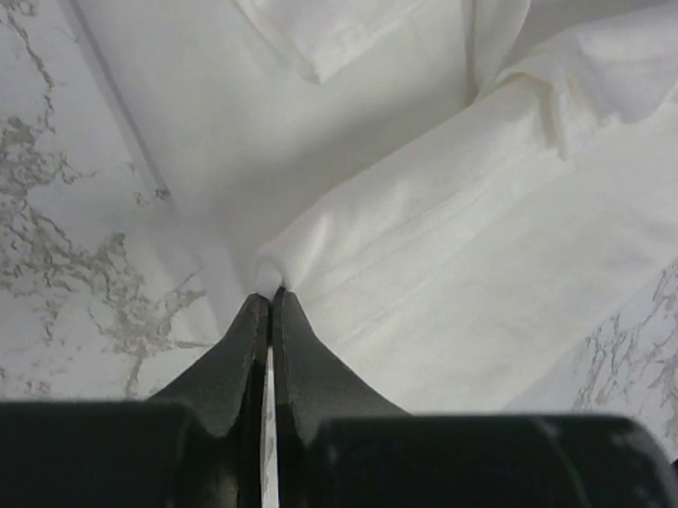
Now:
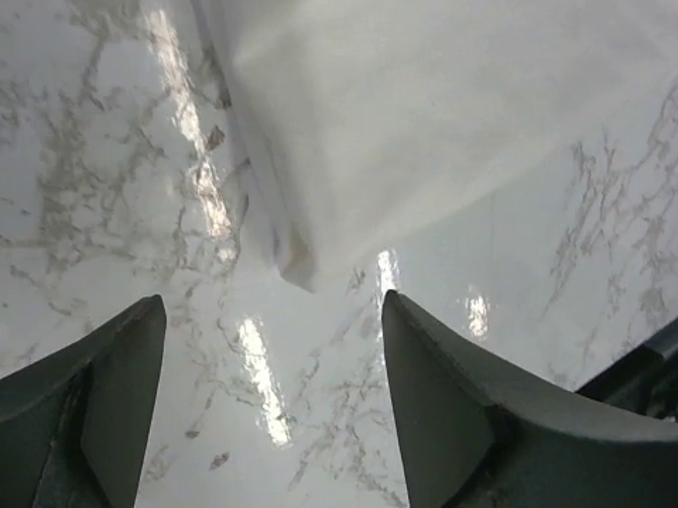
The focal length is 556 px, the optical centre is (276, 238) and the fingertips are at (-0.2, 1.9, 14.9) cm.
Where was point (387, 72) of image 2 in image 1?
[397, 341]
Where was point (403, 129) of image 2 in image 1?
[413, 383]
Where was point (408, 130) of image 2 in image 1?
[420, 382]
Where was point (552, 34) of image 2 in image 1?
[546, 271]
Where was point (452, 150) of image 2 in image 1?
[459, 389]
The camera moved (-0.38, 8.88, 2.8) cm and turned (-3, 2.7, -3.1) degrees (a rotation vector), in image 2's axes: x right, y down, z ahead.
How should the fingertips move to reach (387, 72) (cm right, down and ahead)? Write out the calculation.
Same point in image 1: (397, 341)
Lens distortion: small
Corrected for the turn = (397, 341) rotated by (3, -2.7, 3.1) degrees = (364, 316)
Shift in y = 316 - 72 = 244 px
Pixels from centre = 316 - 238 = 78 px
Depth = (focal length * move down - pixels from centre * move ahead) / shift = (556 * 8.88 - 78 * 2.8) / 244 = (4937.28 - 218.4) / 244 = 4718.88 / 244 = 19.3 cm
Right of the camera = (x - centre x) * depth / focal length = (387 - 276) * 19.3 / 556 = 3.9 cm
Down from the camera = (y - centre y) * depth / focal length = (72 - 238) * 19.3 / 556 = -5.8 cm
From the fingertips = (right, down, depth) - fingertips = (3.9, -5.8, 19.3) - (-0.2, 1.9, 14.9) = (4.1, -7.7, 4.4) cm
Between the fingers? no
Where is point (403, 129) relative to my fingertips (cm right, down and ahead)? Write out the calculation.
Same point in image 1: (413, 383)
Lens distortion: small
Corrected for the turn = (413, 383) rotated by (3, -2.7, 3.1) degrees = (377, 357)
Shift in y = 357 - 129 = 228 px
Pixels from centre = 357 - 238 = 119 px
Depth = (focal length * move down - pixels from centre * move ahead) / shift = (556 * 8.88 - 119 * 2.8) / 228 = (4937.28 - 333.2) / 228 = 4604.08 / 228 = 20.2 cm
Right of the camera = (x - centre x) * depth / focal length = (403 - 276) * 20.2 / 556 = 4.6 cm
Down from the camera = (y - centre y) * depth / focal length = (129 - 238) * 20.2 / 556 = -4.0 cm
From the fingertips = (right, down, depth) - fingertips = (4.6, -4.0, 20.2) - (-0.2, 1.9, 14.9) = (4.8, -5.9, 5.3) cm
Between the fingers? no
